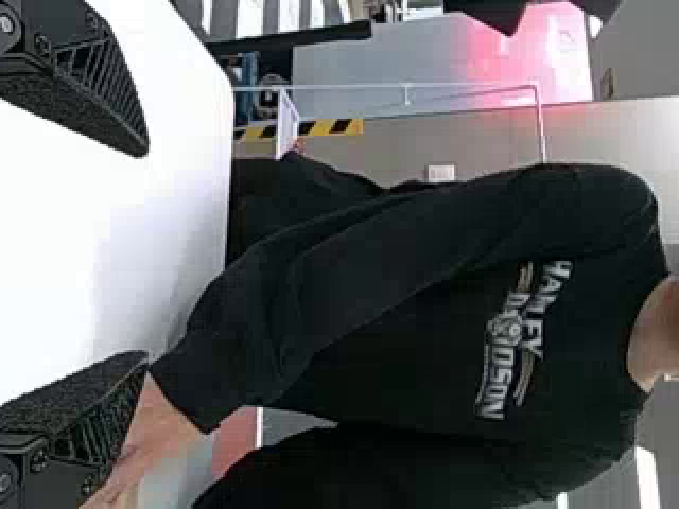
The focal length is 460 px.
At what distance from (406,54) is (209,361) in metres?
2.342

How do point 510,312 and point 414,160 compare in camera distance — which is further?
point 414,160

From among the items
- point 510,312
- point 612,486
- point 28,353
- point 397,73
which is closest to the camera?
point 28,353

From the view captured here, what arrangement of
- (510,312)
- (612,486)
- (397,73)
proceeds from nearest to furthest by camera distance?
(510,312) < (397,73) < (612,486)

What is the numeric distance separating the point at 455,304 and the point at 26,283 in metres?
0.446

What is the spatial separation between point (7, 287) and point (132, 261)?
13.8 centimetres

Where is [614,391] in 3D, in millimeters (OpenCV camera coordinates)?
(325, 162, 552)

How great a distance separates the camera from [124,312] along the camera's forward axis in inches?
16.66

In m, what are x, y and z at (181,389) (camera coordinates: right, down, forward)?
(-0.142, 0.121, 0.406)

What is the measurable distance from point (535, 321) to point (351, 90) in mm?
2046

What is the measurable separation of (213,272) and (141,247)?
0.508 feet

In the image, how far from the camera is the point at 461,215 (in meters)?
0.506

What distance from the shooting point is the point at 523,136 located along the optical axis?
2.156 metres

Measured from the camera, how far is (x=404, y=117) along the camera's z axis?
7.528 feet

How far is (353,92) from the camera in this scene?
7.758 feet

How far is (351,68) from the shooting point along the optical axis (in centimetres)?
243.7

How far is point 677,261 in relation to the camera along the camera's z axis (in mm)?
2187

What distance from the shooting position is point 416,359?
57.2 cm

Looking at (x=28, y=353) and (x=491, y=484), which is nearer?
(x=28, y=353)

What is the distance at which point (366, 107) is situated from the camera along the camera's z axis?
2.336 m

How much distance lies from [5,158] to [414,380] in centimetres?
47.6

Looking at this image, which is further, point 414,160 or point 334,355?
point 414,160

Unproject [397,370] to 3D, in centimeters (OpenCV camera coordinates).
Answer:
(7.3, 14.5, 57.8)
